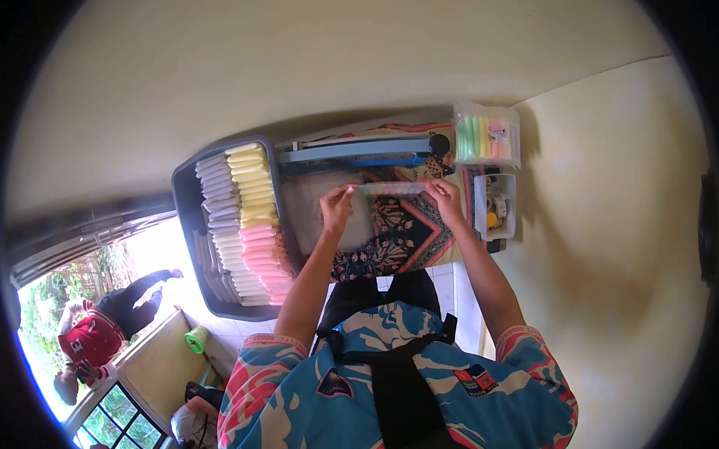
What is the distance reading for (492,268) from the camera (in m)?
0.431

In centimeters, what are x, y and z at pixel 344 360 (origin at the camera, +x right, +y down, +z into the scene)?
(-2.3, 20.7, 31.3)

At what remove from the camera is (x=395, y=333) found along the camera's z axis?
0.396 meters

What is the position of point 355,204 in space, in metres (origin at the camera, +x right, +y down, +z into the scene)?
(-0.013, -0.059, 0.684)

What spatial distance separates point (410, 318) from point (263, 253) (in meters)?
0.381

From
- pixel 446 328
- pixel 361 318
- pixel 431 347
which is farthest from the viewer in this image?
pixel 446 328

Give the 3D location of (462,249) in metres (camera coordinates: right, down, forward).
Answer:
(0.233, 0.055, 0.489)

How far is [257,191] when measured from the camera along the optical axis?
1.802ft

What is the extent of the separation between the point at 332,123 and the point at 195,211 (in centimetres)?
47.6

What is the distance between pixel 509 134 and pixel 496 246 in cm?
39.2

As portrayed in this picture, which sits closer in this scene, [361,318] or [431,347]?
[431,347]

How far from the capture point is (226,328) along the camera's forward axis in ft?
5.207

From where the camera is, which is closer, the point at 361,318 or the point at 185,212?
the point at 361,318

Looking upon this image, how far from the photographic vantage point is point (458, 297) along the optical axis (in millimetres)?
1487

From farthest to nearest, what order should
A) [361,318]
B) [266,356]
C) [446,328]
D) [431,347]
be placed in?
[446,328], [361,318], [431,347], [266,356]

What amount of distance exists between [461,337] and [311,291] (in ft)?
4.870

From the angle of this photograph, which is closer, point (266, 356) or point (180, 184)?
point (266, 356)

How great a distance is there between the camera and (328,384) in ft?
0.728

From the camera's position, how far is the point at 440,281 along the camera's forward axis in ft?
4.858

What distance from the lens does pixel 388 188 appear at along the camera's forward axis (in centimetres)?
57.7

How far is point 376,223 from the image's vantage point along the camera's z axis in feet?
2.299

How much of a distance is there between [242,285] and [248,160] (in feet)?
1.211

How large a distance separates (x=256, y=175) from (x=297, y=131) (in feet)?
0.623
